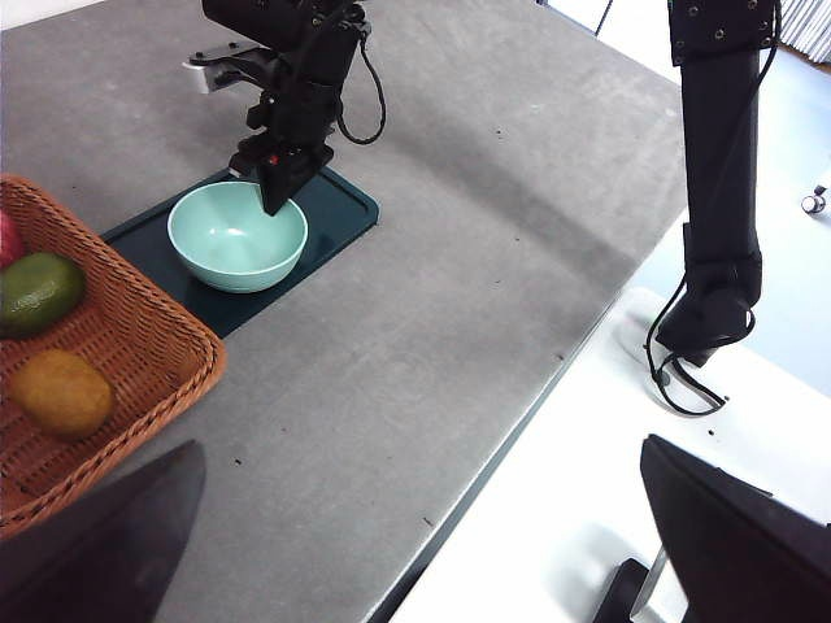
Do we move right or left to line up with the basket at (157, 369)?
left
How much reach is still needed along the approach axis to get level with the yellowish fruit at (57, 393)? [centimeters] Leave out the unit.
27.1
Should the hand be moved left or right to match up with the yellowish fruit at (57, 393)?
left
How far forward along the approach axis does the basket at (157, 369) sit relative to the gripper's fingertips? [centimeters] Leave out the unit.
34.3
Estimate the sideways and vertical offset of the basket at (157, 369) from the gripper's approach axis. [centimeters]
left 22.5, down 14.7
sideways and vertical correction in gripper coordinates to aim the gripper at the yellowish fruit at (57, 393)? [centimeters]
left 26.3, down 13.2
